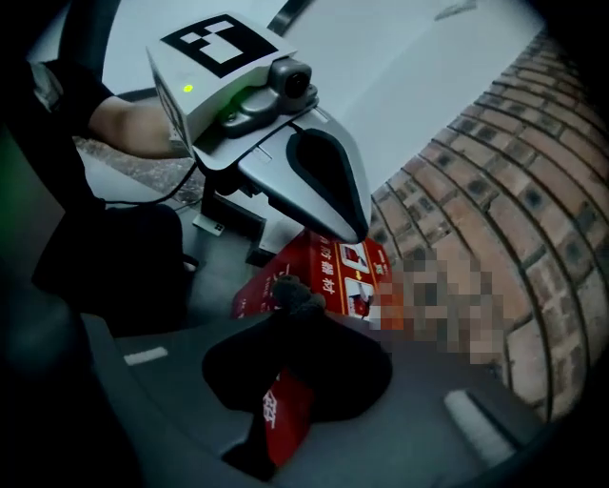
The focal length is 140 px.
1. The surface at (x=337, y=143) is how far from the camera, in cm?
11.1 centimeters
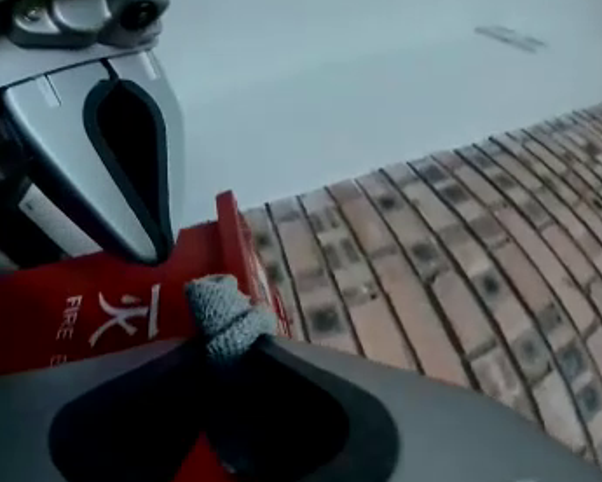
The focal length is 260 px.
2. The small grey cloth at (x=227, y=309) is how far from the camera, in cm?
10.7 centimeters
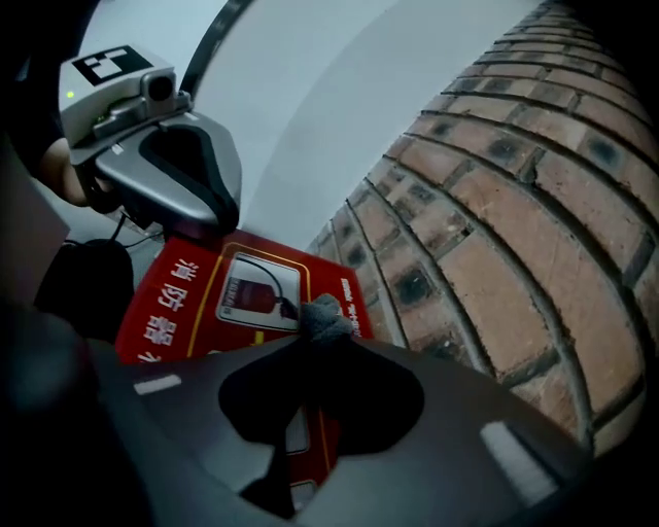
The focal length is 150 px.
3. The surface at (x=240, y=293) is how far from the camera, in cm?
10.4 centimeters
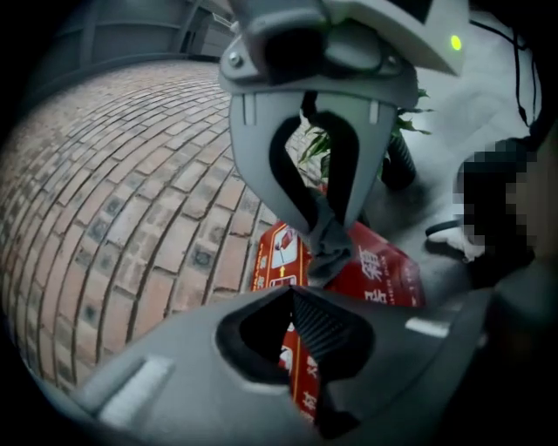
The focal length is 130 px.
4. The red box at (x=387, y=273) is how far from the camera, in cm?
18.9 centimeters
